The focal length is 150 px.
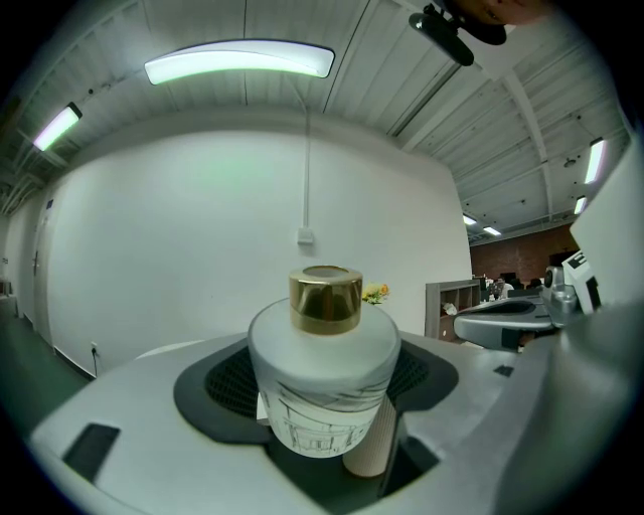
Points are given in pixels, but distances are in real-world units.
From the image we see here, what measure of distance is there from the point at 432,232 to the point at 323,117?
1.479 m

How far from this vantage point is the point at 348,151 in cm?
109.2

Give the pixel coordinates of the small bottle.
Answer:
[322, 377]

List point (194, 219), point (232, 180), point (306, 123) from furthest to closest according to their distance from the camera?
point (306, 123) > point (232, 180) > point (194, 219)

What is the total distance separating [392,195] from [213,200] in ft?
4.299

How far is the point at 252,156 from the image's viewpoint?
0.860 m

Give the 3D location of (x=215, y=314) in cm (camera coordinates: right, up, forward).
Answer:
(-57.4, -30.7, 69.3)

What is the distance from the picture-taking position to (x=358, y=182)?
3.502 ft

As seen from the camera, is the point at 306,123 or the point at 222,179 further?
the point at 306,123

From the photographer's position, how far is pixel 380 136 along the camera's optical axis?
1258 millimetres

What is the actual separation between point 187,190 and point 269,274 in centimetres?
74.7

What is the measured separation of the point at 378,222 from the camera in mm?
1068

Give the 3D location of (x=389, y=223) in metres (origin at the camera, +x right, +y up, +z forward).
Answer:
(0.521, 0.262, 1.100)

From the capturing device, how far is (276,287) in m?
0.811

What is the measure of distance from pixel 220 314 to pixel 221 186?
29.55 inches

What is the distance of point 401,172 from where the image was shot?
1.243 m

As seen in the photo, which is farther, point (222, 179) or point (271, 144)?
point (271, 144)

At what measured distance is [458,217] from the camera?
146.5cm
